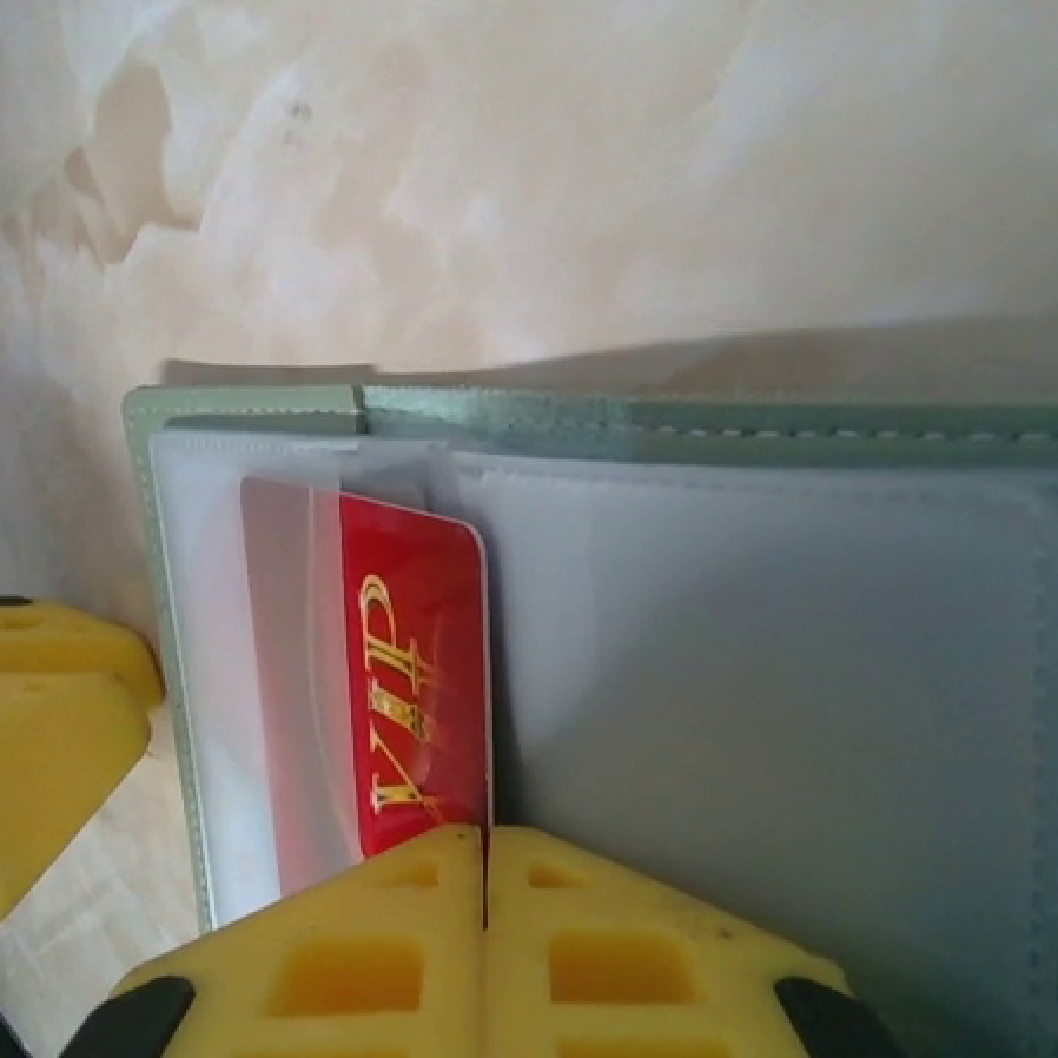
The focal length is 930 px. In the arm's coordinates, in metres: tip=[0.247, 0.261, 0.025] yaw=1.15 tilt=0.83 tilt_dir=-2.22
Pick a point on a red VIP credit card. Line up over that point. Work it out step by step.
Red VIP credit card: pixel (425, 682)
Spot straight below the gripper: (550, 839)
Gap right in the image ≈ -0.015 m
Gap up in the image ≈ 0.014 m
Image right, in the arm's axes = (cos(yaw), sin(yaw)) = (cos(1.15), sin(1.15)) = (0.408, 0.913)
Image up, in the arm's axes = (-sin(yaw), cos(yaw)) = (-0.913, 0.408)
Move = gap right × image right + gap up × image up = -0.015 × (0.408, 0.913) + 0.014 × (-0.913, 0.408) = (-0.019, -0.008) m
Goal = tip + move = (0.247, 0.261) + (-0.019, -0.008) = (0.228, 0.253) m
Length of the move = √((-0.019)² + (-0.008)²) = 0.021 m
Lined up before moving (within 0.02 m)? 0.021 ≥ 0.02, so no
